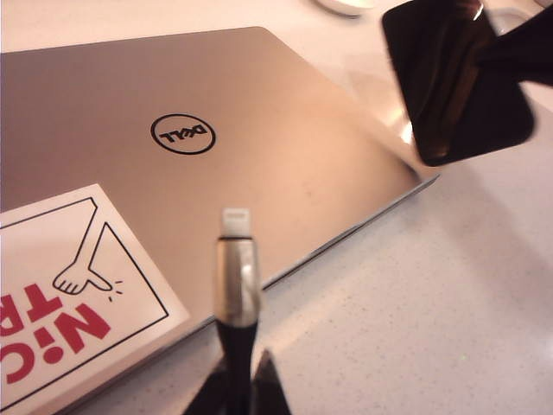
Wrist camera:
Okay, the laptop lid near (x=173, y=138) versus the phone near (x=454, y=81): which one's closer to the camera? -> the laptop lid
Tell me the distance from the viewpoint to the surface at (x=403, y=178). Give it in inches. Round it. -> 11 in
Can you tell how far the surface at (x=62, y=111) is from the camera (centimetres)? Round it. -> 24 cm
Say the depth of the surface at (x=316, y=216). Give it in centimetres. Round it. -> 24 cm
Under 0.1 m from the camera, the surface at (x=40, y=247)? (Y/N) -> N
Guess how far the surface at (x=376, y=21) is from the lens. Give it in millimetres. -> 552 mm
